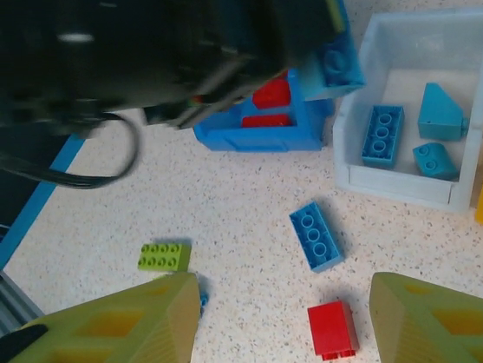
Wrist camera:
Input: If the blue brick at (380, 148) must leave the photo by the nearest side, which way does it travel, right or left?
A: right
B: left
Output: A
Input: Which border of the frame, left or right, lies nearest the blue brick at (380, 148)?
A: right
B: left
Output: A
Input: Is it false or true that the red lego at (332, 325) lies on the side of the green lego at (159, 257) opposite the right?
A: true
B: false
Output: B
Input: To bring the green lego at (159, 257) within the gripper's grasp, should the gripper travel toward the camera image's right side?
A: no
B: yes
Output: A
